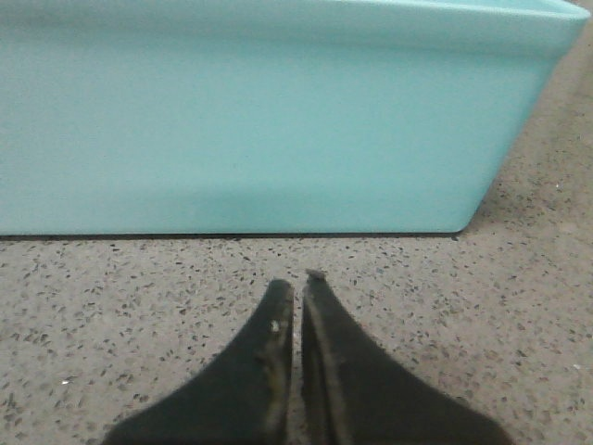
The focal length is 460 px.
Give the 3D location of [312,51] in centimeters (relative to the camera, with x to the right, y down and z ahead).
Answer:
(0.5, -4.8, 14.5)

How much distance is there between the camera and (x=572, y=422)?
5.76 inches

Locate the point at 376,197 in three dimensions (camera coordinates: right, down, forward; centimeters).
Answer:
(3.3, -0.3, 18.9)

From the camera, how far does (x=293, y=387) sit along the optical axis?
0.065 metres

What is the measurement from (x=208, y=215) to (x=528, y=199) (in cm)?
17.5

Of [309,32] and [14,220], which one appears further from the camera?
[14,220]

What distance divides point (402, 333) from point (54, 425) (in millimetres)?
114

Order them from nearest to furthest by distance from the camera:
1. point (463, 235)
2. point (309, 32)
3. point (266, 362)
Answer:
point (266, 362), point (309, 32), point (463, 235)

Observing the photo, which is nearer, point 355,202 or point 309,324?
point 309,324

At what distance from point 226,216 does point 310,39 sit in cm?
7.8

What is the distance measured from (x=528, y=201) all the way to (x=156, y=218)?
193 mm

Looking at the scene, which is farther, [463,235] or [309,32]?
[463,235]

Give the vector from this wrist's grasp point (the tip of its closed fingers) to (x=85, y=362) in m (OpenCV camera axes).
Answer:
(-0.065, 0.016, 0.027)

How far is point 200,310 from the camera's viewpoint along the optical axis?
16.4 cm

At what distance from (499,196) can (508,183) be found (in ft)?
0.057

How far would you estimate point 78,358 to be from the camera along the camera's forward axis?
144 mm

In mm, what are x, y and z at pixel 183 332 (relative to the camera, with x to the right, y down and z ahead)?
(-38, 44, 156)

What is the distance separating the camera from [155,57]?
0.141 metres

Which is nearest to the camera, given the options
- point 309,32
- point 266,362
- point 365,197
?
point 266,362

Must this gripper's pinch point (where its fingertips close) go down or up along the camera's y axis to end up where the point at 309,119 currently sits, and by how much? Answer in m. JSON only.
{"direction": "up", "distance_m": 0.063}

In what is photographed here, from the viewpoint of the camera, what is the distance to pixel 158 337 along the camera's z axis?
153mm

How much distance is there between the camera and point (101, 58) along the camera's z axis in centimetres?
13.9

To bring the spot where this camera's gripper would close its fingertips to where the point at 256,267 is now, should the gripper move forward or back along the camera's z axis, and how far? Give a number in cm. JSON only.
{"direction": "forward", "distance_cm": 6.8}

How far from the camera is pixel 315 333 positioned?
0.293 ft

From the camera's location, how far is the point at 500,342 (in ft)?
0.554

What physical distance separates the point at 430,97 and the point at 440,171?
35mm

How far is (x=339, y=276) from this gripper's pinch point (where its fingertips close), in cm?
7.1
